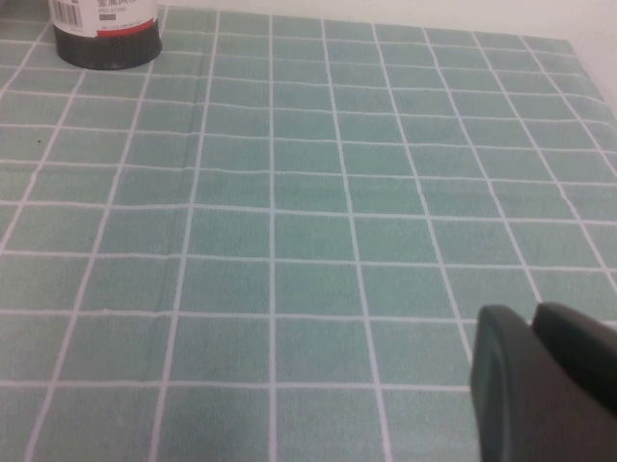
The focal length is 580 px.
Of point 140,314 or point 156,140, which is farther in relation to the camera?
point 156,140

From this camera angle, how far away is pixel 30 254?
0.319 m

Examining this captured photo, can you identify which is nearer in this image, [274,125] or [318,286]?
[318,286]

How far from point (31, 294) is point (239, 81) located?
26.7 cm

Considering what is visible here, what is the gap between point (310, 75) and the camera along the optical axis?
0.512m

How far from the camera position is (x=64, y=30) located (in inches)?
18.29

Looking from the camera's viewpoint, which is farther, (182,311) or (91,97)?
(91,97)

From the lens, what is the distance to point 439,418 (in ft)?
0.899

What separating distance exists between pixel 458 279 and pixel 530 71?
12.27 inches

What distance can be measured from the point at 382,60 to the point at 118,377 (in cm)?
39.2

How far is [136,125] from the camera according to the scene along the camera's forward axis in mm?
427

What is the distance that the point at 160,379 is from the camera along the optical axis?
0.895 ft

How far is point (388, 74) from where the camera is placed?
0.524m

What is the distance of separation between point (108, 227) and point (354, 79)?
0.268 metres

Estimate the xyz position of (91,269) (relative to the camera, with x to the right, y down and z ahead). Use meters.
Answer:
(-0.114, 0.017, 0.318)

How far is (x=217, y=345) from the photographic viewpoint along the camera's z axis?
290 mm

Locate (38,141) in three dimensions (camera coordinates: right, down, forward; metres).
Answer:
(-0.177, -0.065, 0.396)

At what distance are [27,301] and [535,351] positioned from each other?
267 mm

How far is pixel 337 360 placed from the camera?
0.955 ft

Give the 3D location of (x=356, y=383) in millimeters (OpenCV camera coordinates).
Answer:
(27, 71, 282)

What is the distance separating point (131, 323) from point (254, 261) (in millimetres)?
78
